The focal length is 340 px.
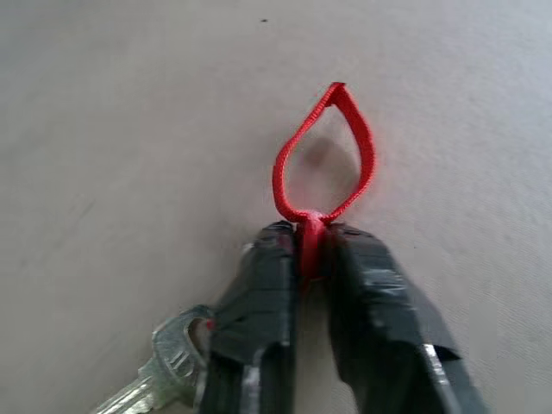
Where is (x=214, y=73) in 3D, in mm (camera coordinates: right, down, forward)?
(-25, -58, 147)

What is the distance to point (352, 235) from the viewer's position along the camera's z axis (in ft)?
0.267

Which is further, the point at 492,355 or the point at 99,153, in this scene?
the point at 99,153

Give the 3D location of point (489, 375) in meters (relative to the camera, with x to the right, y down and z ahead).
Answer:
(0.053, 0.041, 0.081)

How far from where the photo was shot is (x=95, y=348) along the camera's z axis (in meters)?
0.096

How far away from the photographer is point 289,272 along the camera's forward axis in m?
0.069

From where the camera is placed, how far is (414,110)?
0.410 ft

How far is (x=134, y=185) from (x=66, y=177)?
29 millimetres

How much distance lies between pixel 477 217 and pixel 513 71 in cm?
7.0

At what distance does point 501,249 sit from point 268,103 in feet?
0.309

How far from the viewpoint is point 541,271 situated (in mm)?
92

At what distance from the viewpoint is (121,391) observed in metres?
0.087

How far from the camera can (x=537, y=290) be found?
0.090 meters

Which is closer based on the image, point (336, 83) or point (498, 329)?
point (498, 329)

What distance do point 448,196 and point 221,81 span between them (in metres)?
0.100

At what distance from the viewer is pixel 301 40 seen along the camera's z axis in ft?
0.494

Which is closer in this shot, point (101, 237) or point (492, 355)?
point (492, 355)

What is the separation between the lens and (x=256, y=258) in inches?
2.90

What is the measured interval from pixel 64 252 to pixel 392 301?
0.107 metres

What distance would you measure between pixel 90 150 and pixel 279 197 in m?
0.086

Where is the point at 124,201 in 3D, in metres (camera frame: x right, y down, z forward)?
(-0.053, -0.002, 0.122)
